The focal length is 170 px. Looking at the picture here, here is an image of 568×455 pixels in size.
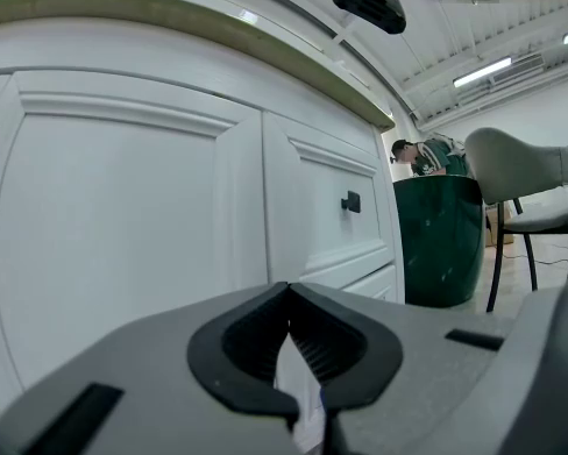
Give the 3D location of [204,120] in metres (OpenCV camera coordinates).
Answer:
(-0.078, -0.101, 0.142)

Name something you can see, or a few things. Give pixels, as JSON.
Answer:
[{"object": "distant person", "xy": [403, 151]}]

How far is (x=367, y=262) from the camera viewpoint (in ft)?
0.892

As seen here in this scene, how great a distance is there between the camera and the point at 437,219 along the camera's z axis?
0.654 m

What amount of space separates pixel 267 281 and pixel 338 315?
10.4cm

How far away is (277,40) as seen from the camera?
15.3cm

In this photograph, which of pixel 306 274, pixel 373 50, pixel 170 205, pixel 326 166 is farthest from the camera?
pixel 373 50

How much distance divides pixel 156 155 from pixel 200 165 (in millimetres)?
40

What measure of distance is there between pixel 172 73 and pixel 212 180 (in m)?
0.125

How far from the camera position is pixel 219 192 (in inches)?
5.97

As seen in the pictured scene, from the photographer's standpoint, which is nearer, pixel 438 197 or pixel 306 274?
pixel 306 274

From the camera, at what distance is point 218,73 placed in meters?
0.149

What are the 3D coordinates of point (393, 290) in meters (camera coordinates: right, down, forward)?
(0.228, 0.139, 0.330)

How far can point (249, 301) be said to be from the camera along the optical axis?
8.9 cm

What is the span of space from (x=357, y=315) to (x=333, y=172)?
218 mm

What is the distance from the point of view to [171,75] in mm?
120

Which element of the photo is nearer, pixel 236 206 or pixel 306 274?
pixel 236 206

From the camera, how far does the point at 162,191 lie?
12.7 centimetres
